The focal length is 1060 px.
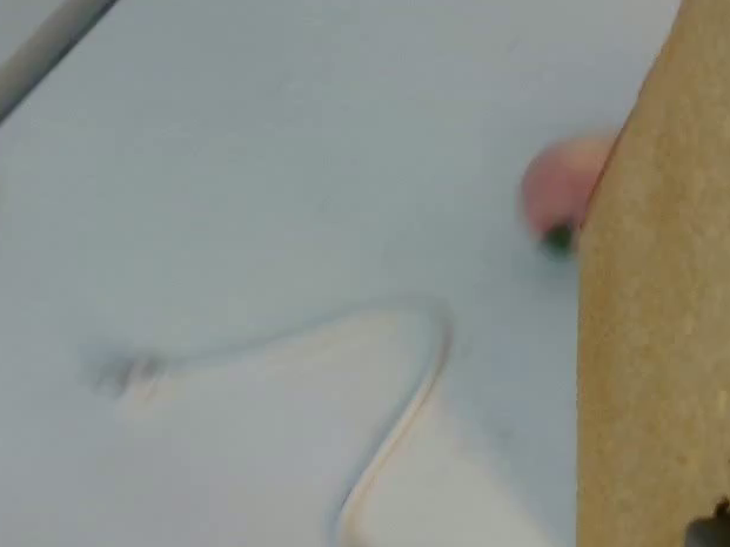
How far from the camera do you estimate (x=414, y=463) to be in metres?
0.596

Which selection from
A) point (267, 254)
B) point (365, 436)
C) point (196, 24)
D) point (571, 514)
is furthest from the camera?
point (196, 24)

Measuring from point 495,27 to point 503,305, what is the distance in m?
0.247

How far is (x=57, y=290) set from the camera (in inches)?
31.06

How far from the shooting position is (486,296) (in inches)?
25.45

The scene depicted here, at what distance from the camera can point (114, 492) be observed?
661 mm

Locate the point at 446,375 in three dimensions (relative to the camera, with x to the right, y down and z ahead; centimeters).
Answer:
(4.8, 6.0, 62.3)

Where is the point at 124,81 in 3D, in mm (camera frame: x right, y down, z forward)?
(-202, -160, 909)

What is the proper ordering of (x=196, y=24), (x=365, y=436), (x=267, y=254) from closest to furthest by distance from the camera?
(x=365, y=436)
(x=267, y=254)
(x=196, y=24)

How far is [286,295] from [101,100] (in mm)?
307

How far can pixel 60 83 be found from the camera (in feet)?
3.084

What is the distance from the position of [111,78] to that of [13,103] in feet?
0.308

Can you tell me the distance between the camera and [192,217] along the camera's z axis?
0.781 m

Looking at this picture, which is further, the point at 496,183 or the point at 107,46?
the point at 107,46

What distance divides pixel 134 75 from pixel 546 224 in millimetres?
455

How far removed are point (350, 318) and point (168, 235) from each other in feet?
0.593

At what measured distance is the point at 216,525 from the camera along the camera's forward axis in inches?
24.39

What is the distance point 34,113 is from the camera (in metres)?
0.930

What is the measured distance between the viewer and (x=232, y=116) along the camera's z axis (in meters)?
0.832

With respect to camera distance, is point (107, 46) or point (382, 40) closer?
point (382, 40)

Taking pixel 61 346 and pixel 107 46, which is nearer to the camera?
pixel 61 346

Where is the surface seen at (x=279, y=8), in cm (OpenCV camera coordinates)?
(-7.0, -21.7, 89.1)

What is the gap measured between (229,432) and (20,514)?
149 millimetres
